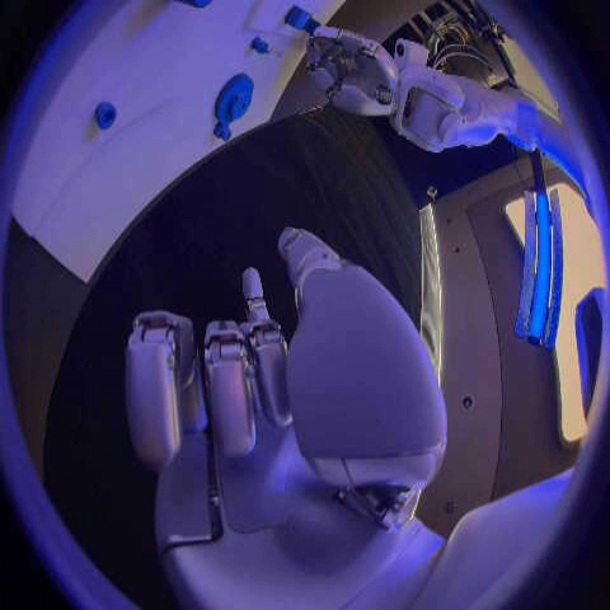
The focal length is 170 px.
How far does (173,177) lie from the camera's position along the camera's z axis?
0.169m

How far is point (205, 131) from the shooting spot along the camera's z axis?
16.2 cm

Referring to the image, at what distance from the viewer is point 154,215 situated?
16.7 centimetres

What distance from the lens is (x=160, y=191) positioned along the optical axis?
16.2 cm

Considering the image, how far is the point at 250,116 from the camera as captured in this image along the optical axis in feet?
0.726

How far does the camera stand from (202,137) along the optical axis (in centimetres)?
16.8

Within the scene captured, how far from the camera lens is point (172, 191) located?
0.184 meters
